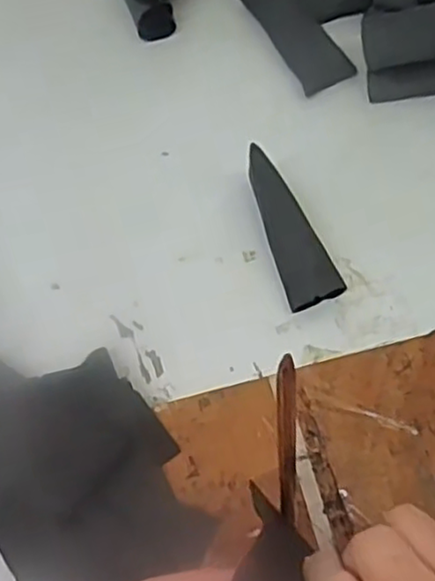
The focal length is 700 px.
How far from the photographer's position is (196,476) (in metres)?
0.385

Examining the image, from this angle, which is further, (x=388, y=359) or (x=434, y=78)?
(x=434, y=78)

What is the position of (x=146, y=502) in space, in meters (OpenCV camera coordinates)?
(-0.039, 0.116, 0.374)

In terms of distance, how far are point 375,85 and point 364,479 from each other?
0.933ft

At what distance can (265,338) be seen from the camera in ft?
1.426

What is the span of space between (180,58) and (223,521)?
338 mm

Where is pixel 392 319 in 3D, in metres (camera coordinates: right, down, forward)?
(0.110, 0.018, 0.435)

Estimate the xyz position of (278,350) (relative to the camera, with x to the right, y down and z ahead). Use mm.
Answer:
(38, 37, 431)

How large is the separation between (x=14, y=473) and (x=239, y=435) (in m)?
0.128

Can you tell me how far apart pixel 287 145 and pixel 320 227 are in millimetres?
67

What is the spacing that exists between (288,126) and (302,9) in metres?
0.098

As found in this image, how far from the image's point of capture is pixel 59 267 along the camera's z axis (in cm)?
46.9

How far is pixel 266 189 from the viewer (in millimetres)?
456

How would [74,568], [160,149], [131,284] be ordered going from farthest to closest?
1. [160,149]
2. [131,284]
3. [74,568]

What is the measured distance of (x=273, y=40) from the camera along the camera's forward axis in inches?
21.12

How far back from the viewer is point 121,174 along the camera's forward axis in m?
0.503

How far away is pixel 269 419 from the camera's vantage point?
393 millimetres

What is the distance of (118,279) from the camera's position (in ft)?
1.520

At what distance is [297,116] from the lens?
508 millimetres

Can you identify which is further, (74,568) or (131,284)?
(131,284)

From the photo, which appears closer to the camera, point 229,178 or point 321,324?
point 321,324

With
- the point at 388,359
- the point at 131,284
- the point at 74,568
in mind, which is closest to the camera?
the point at 74,568

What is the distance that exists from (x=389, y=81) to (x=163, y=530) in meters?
0.344
